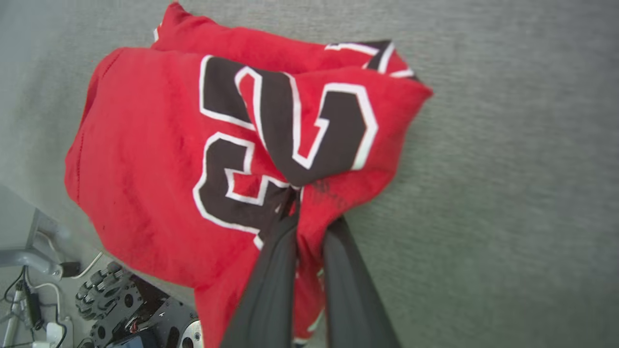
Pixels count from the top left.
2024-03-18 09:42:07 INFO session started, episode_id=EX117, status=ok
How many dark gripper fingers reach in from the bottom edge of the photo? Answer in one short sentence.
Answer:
There are two dark gripper fingers.
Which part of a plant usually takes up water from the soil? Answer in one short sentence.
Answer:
The roots usually take up water from the soil.
Please report the distance between the lens and the garment at (145, 145). Answer in cm. Just the number.
Answer:
13.2
Is the spot at pixel (48, 68) in excess of 50 centimetres from the lens? Yes or no?
Answer:
No
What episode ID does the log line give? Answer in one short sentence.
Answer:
The episode ID is EX117.
What's the distance from my viewpoint to the spot at pixel (449, 223), in cm? Just the number.
Answer:
11.5
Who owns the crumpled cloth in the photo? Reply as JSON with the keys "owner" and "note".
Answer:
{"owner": null, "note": "The photo can't show who owns the cloth."}
In this picture, how far from the camera is the spot at pixel (145, 319), in cm? Just the number.
Answer:
43.7
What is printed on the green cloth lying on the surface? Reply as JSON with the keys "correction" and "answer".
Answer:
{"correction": "The cloth is red, not green.", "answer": "It has large black shapes with white outlines, like letters or numbers."}
